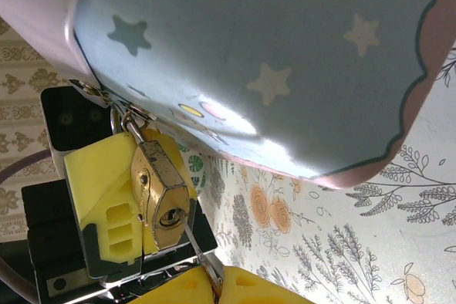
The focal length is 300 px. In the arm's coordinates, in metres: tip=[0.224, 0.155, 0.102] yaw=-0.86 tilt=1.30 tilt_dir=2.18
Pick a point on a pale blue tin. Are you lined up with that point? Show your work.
Pale blue tin: pixel (271, 69)
Where the gripper would land if lowered straight down: (443, 234)
Gap right in the image ≈ 0.031 m, after correcting for the viewing angle (in raw pixels, the point is left of the landing spot)
Gap up in the image ≈ 0.064 m
Image right, in the arm's axes = (cos(yaw), sin(yaw)) = (cos(-0.86), sin(-0.86)) = (0.652, -0.758)
Image up, in the arm's axes = (-sin(yaw), cos(yaw)) = (0.758, 0.652)
Move = gap right · image right + gap up · image up = 0.031 · (0.652, -0.758) + 0.064 · (0.758, 0.652) = (0.069, 0.018) m
Target = tip + move = (0.224, 0.155) + (0.069, 0.018) = (0.293, 0.173) m
Length of the move = √(0.069² + 0.018²) = 0.071 m
Lined up (within 0.02 m)? 0.071 ≥ 0.02, so no
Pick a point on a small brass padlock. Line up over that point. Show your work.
Small brass padlock: pixel (160, 186)
Where the gripper would land if lowered straight down: (443, 234)
Gap right in the image ≈ -0.014 m
Gap up in the image ≈ 0.029 m
Image right, in the arm's axes = (cos(yaw), sin(yaw)) = (cos(-0.86), sin(-0.86)) = (0.652, -0.758)
Image up, in the arm's axes = (-sin(yaw), cos(yaw)) = (0.758, 0.652)
Move = gap right · image right + gap up · image up = -0.014 · (0.652, -0.758) + 0.029 · (0.758, 0.652) = (0.013, 0.030) m
Target = tip + move = (0.224, 0.155) + (0.013, 0.030) = (0.237, 0.185) m
Length of the move = √(0.013² + 0.030²) = 0.033 m
Lined up already (within 0.02 m)? 0.033 ≥ 0.02, so no
